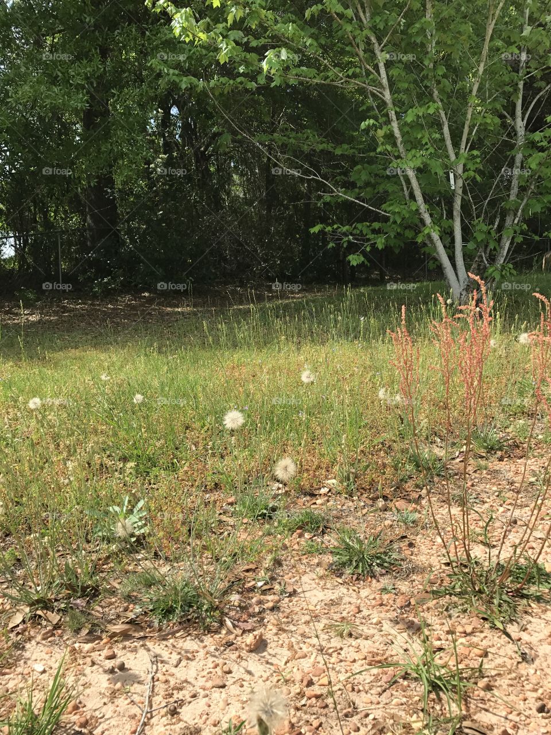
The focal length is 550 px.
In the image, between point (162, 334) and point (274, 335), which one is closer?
point (274, 335)

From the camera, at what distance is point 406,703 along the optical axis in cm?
175

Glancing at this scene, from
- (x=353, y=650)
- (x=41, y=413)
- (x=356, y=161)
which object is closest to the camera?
(x=353, y=650)

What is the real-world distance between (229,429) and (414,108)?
226 inches

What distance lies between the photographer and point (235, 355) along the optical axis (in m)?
5.75

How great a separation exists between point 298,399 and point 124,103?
832cm

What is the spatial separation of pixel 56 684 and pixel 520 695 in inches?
57.8

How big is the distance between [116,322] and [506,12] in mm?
8514

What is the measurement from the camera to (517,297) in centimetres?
1023

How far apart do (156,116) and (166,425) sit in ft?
31.7

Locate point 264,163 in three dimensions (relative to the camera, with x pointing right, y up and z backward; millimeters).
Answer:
(-274, 5247, -14289)

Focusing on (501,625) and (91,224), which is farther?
(91,224)

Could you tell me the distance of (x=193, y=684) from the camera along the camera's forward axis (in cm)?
190

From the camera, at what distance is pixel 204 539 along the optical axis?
8.87ft

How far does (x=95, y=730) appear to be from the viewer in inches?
67.3

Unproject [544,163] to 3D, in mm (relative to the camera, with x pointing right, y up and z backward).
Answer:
(3839, 2905, -7910)

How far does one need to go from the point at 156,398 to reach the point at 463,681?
3130 mm

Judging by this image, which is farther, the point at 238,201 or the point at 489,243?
the point at 238,201

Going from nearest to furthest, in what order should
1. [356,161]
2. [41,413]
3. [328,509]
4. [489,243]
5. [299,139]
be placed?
[328,509] → [41,413] → [489,243] → [299,139] → [356,161]

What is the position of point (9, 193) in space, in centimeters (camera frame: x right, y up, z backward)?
(-627, 410, -1305)

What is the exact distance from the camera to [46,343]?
8500 millimetres

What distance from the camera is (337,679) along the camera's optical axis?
6.14ft

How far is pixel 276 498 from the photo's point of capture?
3234 mm
